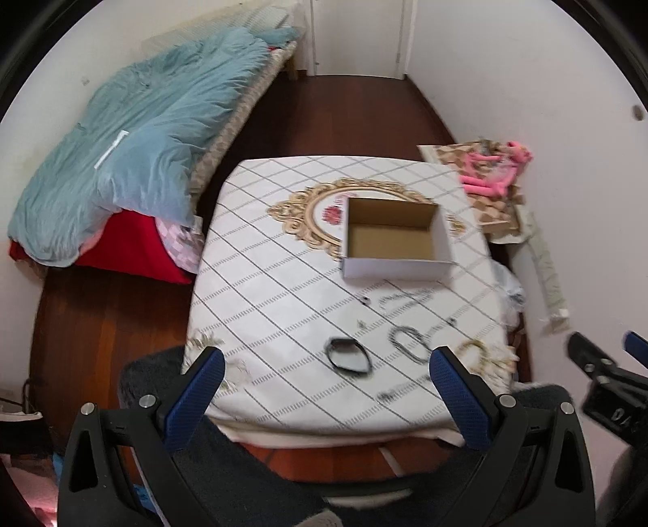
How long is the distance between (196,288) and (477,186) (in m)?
0.979

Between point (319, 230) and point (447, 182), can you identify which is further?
point (447, 182)

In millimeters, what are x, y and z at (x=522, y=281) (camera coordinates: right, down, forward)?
(762, 22, 740)

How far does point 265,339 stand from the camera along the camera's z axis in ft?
1.223

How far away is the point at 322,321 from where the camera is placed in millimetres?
386

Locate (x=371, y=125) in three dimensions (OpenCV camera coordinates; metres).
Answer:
(0.297, -0.962, 1.371)

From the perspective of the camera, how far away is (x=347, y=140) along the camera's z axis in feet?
4.246

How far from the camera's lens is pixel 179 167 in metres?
0.453

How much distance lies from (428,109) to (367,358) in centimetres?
190.6

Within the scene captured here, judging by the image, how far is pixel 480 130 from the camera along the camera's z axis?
90.7 centimetres

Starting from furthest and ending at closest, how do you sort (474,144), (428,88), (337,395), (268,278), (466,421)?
(428,88) > (474,144) > (268,278) > (337,395) > (466,421)

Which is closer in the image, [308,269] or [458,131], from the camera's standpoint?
[308,269]

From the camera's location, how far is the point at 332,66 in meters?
1.741

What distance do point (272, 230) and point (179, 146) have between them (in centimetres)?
32.2

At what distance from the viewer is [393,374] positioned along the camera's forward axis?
345 mm

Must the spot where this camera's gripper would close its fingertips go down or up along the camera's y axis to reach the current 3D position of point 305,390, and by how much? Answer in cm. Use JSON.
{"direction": "down", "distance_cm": 13.4}

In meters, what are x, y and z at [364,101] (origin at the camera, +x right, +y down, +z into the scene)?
(0.295, -1.333, 1.548)

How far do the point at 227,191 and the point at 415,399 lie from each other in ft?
1.839

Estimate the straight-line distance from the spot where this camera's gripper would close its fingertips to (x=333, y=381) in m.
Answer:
0.246

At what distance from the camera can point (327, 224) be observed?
467mm

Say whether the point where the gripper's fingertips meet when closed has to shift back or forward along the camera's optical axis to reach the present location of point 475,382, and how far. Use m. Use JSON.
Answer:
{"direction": "back", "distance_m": 0.055}

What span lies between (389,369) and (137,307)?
3.461 ft

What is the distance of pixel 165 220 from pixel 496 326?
28.34 inches

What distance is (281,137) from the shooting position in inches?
52.00

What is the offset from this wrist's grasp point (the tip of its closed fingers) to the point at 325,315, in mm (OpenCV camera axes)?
(-1, 29, 259)

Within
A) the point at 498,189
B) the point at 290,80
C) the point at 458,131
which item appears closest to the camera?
the point at 498,189

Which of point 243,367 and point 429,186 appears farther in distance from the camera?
point 429,186
